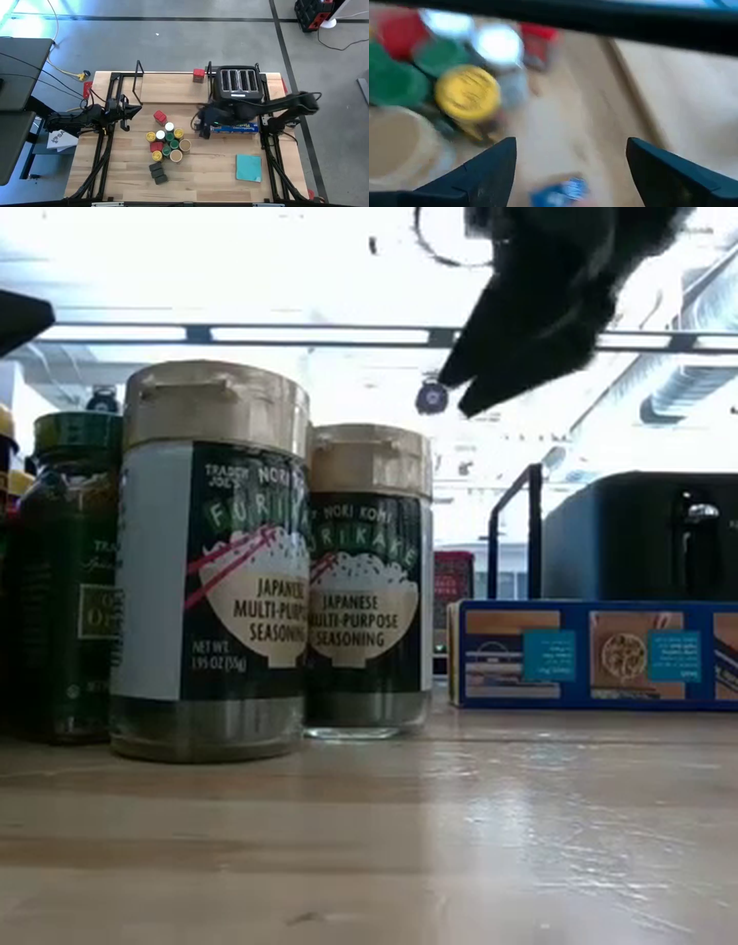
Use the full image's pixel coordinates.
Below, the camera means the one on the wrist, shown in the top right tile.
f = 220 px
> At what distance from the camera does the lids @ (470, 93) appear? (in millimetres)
187 millimeters
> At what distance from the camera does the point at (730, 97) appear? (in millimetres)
294 millimeters
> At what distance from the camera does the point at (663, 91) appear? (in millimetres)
288 millimeters
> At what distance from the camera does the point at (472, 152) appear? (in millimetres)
268 millimeters
